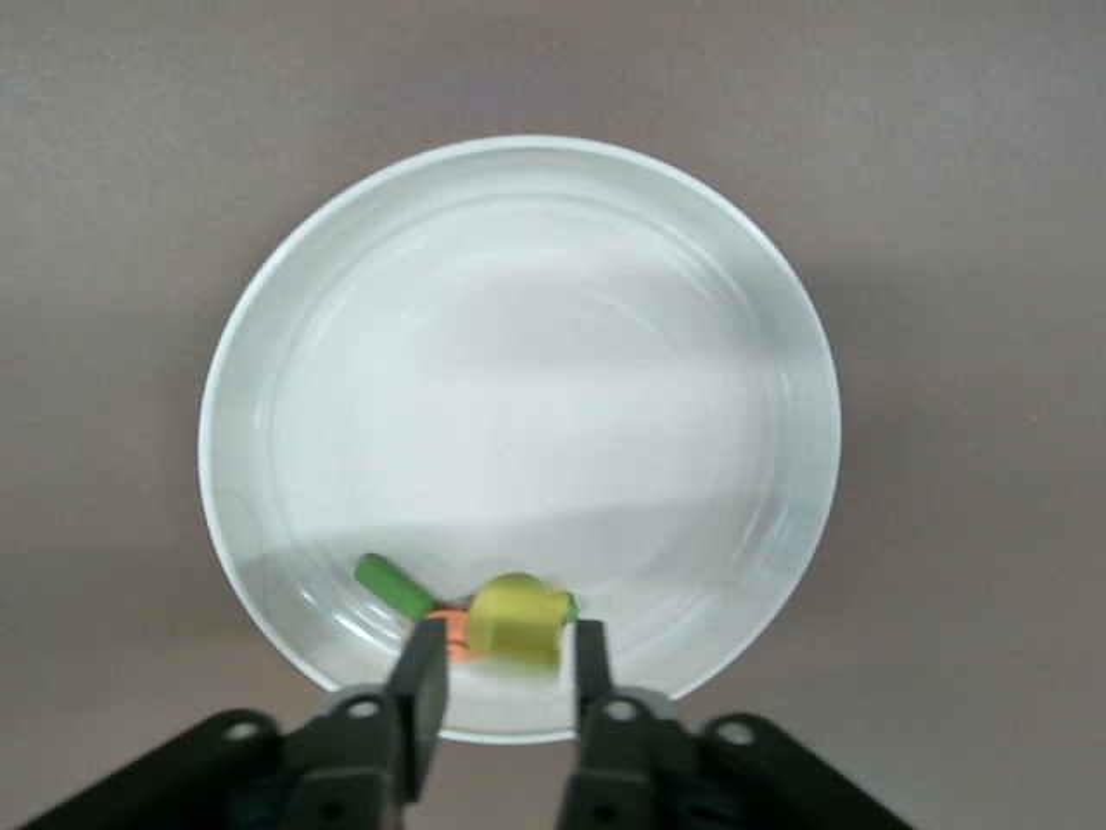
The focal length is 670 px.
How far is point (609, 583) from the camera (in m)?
0.245
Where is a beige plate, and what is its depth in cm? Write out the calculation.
Location: (519, 261)
Edge pixels: (200, 409), (841, 422)
Apparent size = sqrt((841 - 200)^2 + (422 - 409)^2) = 641 px
True size: about 19.4 cm
Depth = focal length * true size / apparent size = 670 * 19.4 / 641 = 20.3 cm
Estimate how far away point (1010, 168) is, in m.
0.225
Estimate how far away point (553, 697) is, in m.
0.244
